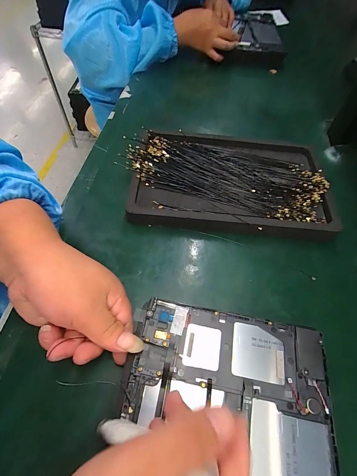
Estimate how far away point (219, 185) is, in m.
0.311
